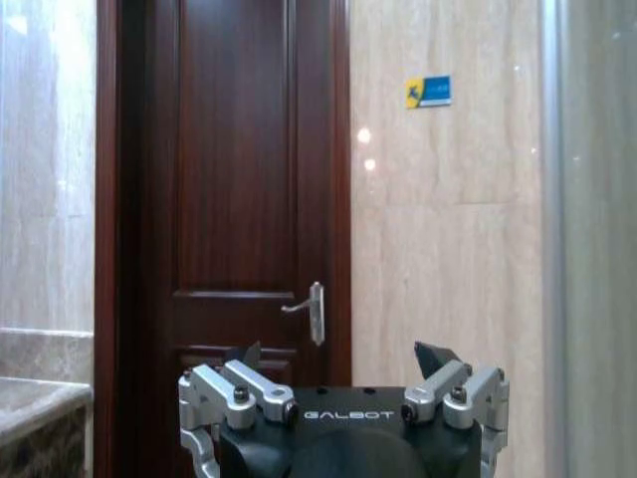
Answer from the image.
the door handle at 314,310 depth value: 992mm
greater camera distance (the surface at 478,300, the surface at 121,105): the surface at 121,105
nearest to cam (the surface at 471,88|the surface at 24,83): the surface at 471,88
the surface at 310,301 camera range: 991mm
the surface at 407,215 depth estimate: 868mm
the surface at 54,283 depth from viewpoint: 1038mm
